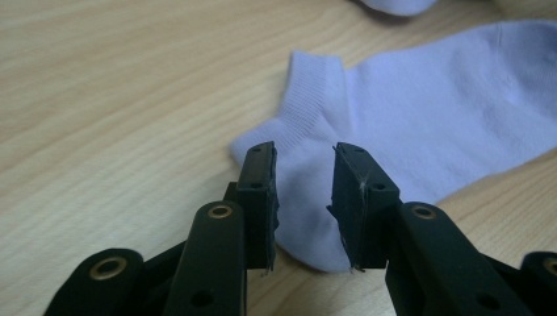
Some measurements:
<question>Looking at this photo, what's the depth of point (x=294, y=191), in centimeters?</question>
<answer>Depth: 11.1 cm.</answer>
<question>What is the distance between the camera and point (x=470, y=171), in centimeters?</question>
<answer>Around 13.5 cm.</answer>
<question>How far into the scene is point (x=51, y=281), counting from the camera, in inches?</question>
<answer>I'd estimate 4.0 in.</answer>
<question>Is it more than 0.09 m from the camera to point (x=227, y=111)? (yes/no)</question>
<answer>yes</answer>
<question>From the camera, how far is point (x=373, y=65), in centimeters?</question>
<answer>Maybe 15.6 cm.</answer>
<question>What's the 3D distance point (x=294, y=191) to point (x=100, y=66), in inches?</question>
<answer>~4.7 in</answer>
